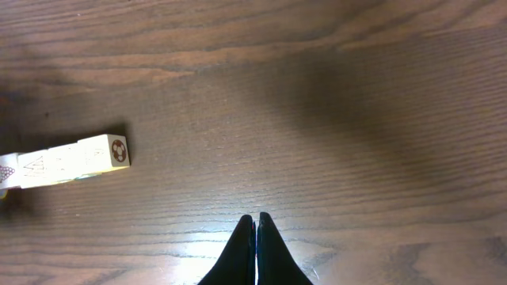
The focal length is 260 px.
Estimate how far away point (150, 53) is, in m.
0.257
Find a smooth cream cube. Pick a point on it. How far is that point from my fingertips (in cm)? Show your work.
Where the fingertips would meet: at (250, 235), depth ≈ 9.5 cm
Smooth cream cube: at (104, 146), depth ≈ 22.3 cm
Forward = object depth - fingertip depth = 22.3 - 9.5 = 12.8 cm
Right of the fingertips ≈ -12.8 cm
Down from the fingertips ≈ -3.0 cm
Straight-line distance = √(forward² + right² + down²) = √(12.8² + (-12.8)² + (-3.0)²) = 18.3 cm
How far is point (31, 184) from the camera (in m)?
0.228
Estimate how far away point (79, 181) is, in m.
0.256
